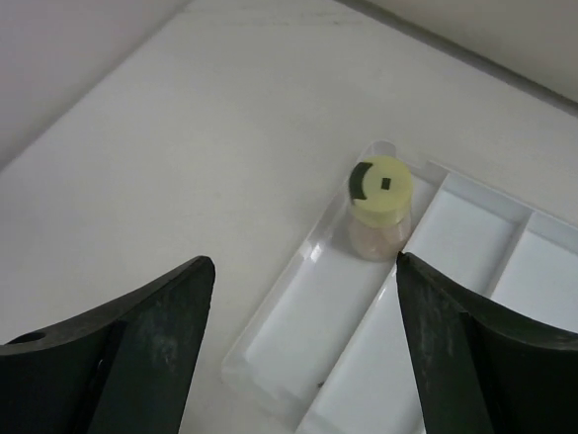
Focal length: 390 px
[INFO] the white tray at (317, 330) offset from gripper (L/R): right 0.5 centimetres
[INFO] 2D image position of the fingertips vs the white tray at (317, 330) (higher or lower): higher
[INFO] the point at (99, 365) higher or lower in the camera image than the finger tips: lower
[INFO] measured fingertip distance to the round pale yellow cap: 14.6 centimetres
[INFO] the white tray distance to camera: 35.1 centimetres
